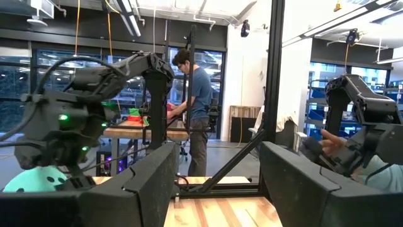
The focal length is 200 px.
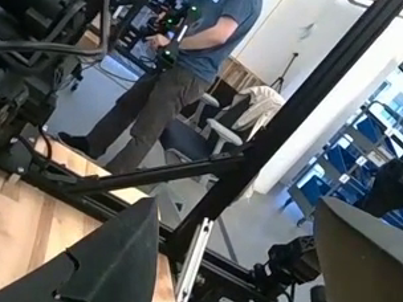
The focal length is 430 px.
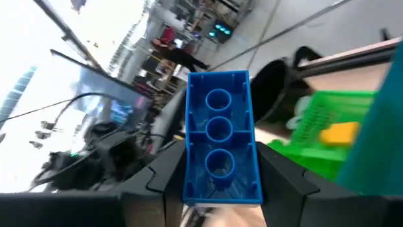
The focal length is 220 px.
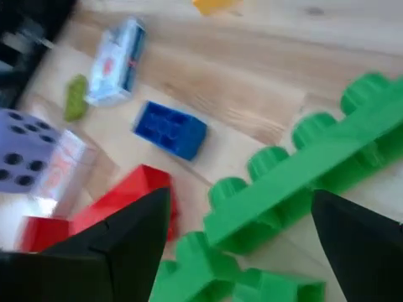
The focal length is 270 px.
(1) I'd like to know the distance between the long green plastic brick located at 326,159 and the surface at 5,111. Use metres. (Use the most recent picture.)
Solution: Around 0.38 m.
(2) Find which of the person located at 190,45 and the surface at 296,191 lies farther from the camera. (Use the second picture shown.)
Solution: The surface at 296,191.
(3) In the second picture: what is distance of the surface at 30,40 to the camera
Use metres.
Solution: Around 0.35 m.
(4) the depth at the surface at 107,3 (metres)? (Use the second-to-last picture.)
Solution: Around 3.64 m.
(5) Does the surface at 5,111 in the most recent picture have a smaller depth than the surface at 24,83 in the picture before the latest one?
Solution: Yes.
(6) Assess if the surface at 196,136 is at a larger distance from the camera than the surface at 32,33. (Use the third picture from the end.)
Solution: Yes.
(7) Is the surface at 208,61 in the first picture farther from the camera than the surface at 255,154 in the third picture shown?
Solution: Yes.
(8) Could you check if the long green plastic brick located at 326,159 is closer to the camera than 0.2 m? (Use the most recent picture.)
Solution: Yes.
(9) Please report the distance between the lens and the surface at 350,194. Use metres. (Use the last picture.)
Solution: Around 0.14 m.
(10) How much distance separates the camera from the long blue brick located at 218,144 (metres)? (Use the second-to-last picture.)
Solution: Around 0.10 m.
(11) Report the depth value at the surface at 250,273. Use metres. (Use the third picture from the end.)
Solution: Around 0.92 m.
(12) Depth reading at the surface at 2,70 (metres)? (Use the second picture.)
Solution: Around 0.34 m.
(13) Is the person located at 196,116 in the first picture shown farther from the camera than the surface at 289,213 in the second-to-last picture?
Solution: Yes.
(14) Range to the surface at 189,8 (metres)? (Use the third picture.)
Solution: Around 4.54 m.
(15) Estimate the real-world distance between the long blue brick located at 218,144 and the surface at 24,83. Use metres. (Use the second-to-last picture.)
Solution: Around 3.91 m.
